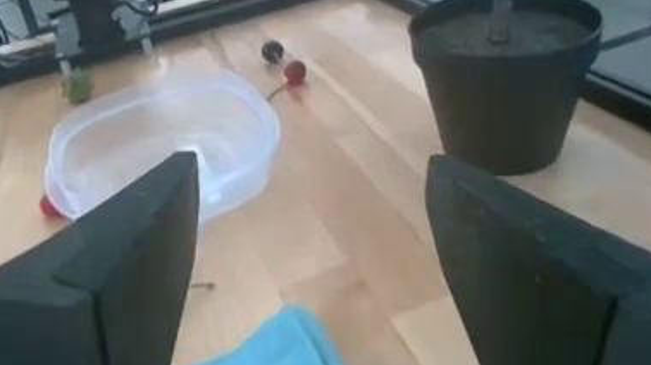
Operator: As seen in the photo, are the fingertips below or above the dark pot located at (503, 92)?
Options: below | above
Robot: below
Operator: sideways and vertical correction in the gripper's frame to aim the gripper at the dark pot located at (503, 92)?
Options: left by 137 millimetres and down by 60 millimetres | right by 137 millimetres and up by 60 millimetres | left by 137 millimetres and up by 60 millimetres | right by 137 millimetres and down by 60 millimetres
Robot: right by 137 millimetres and down by 60 millimetres
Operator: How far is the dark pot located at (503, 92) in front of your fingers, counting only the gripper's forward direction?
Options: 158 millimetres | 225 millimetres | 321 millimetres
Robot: 225 millimetres
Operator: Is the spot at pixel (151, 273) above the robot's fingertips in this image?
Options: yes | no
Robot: no
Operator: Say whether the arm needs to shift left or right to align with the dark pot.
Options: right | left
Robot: right
